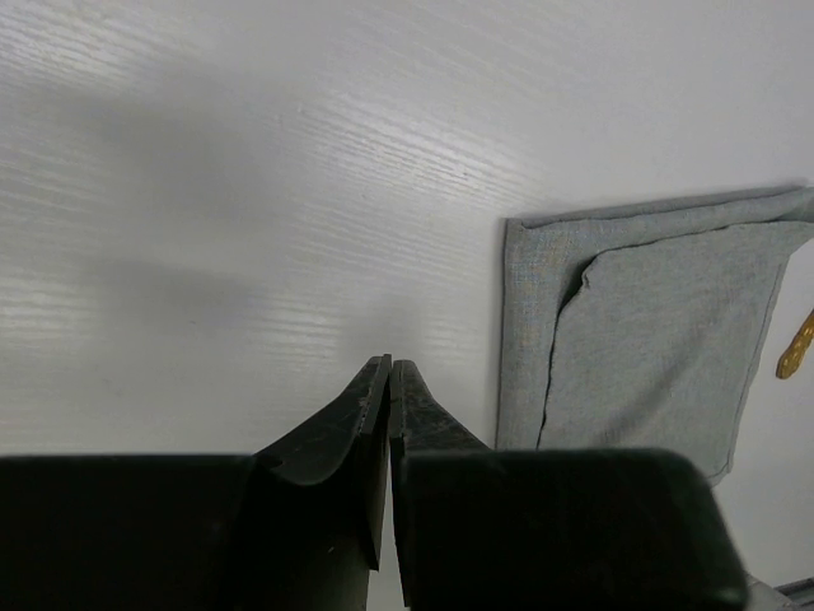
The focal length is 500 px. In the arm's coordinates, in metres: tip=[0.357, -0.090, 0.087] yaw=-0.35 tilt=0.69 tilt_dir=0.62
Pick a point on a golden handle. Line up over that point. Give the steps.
Golden handle: pixel (793, 357)
Going straight down, the gripper lands at: (321, 297)
Gap right in the picture ≈ 0.399 m
Gap up in the picture ≈ -0.109 m
Picture right, in the arm's axes = (cos(yaw), sin(yaw)) = (cos(-0.35), sin(-0.35)) = (0.939, -0.343)
Picture up, in the arm's axes = (-sin(yaw), cos(yaw)) = (0.343, 0.939)
Move = gap right × picture right + gap up × picture up = 0.399 × (0.939, -0.343) + (-0.109) × (0.343, 0.939) = (0.337, -0.239) m
Target = tip + move = (0.357, -0.090) + (0.337, -0.239) = (0.694, -0.329) m
Distance to move = √(0.337² + (-0.239)²) = 0.413 m
Lined up before moving (within 0.02 m)? 0.413 ≥ 0.02, so no
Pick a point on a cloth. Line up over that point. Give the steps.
Cloth: pixel (637, 306)
Going straight down, the gripper lands at: (321, 297)
Gap right in the picture ≈ 0.196 m
Gap up in the picture ≈ -0.032 m
Picture right, in the arm's axes = (cos(yaw), sin(yaw)) = (cos(-0.35), sin(-0.35)) = (0.939, -0.343)
Picture up, in the arm's axes = (-sin(yaw), cos(yaw)) = (0.343, 0.939)
Move = gap right × picture right + gap up × picture up = 0.196 × (0.939, -0.343) + (-0.032) × (0.343, 0.939) = (0.173, -0.097) m
Target = tip + move = (0.357, -0.090) + (0.173, -0.097) = (0.530, -0.187) m
Distance to move = √(0.173² + (-0.097)²) = 0.198 m
Lined up before moving (within 0.02 m)? 0.198 ≥ 0.02, so no
